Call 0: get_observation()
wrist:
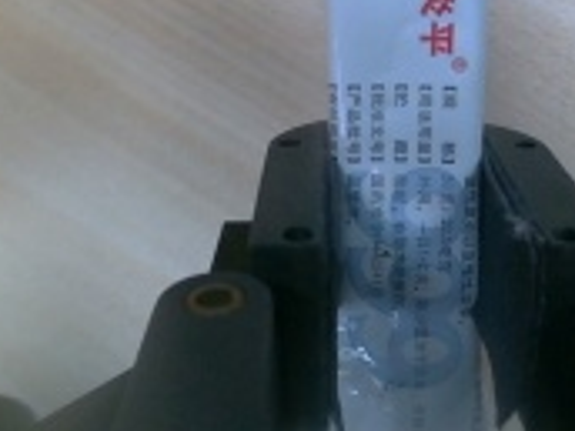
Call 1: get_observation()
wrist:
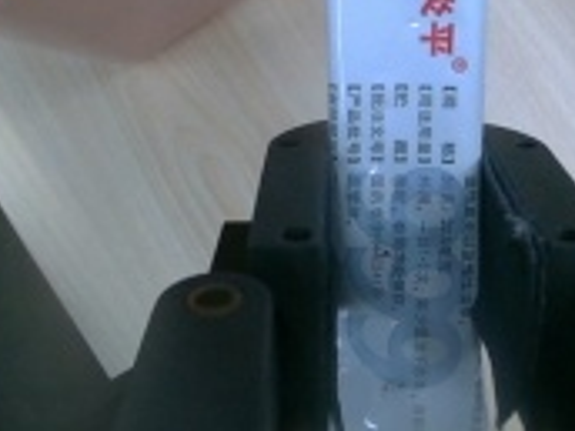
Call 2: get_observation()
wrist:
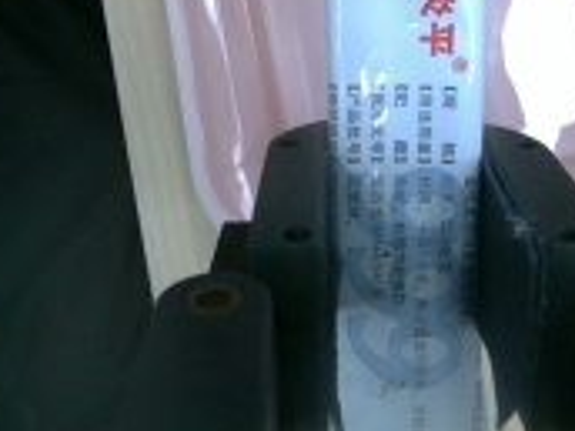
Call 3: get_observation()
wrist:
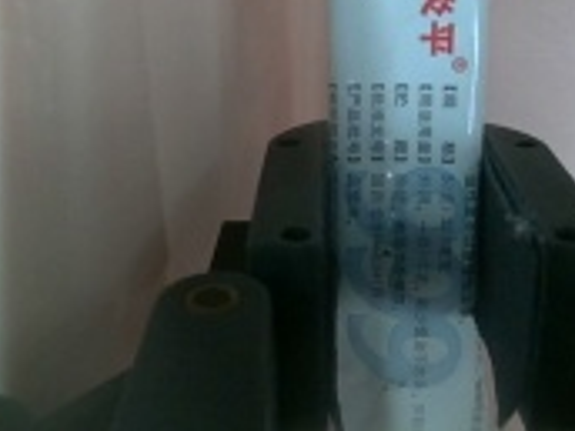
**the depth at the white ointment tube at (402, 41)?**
8.7 cm

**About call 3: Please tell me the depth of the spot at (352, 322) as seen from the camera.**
9.7 cm

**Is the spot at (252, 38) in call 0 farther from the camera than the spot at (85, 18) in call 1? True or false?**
false

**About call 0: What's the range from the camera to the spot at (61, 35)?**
14.1 cm

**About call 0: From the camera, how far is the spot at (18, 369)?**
16.2 cm

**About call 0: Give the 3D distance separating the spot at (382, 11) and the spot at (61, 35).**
8.0 cm

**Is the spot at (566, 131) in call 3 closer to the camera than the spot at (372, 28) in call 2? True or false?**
false

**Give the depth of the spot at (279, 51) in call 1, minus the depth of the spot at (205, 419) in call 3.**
19.9 cm

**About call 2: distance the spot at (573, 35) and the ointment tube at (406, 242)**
20.3 cm

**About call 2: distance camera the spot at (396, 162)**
9.2 cm

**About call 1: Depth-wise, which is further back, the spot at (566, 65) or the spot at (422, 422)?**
the spot at (566, 65)

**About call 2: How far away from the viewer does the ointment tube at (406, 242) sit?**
9.4 cm

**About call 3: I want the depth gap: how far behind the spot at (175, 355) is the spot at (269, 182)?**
2.4 cm

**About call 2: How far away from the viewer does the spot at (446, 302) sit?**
9.5 cm

